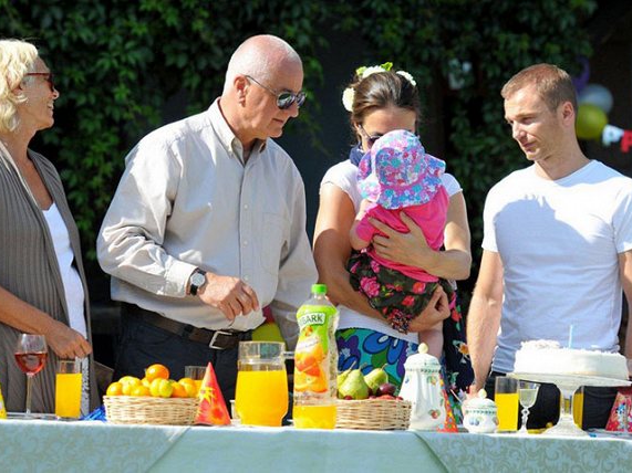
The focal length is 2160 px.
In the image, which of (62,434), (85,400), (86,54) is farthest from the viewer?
(86,54)

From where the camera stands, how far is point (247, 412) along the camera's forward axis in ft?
16.0

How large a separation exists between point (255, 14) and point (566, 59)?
2.10m

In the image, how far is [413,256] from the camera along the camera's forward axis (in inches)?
258

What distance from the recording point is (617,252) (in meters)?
7.08

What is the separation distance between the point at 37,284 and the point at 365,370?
108cm

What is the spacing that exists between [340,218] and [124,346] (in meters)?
0.81

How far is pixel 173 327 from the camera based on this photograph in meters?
6.54

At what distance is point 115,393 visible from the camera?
15.5 ft

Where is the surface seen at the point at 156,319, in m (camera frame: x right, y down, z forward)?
(-0.49, 0.25, 6.58)

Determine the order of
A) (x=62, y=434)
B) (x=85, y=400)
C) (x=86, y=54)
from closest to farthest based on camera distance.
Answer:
1. (x=62, y=434)
2. (x=85, y=400)
3. (x=86, y=54)

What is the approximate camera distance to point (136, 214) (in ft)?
21.1

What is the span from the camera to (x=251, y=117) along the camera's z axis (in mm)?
6651

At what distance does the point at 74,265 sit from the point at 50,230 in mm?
288

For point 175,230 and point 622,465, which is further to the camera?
point 175,230

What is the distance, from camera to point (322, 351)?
4813 mm

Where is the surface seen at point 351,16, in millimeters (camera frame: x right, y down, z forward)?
(213, -1329, 12986)

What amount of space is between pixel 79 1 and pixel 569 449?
751 cm

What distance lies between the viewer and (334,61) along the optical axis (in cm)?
1363

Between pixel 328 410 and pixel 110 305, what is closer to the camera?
pixel 328 410

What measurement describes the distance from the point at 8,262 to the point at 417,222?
130 centimetres

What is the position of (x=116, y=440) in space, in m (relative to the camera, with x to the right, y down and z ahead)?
(-0.41, 0.43, 4.49)
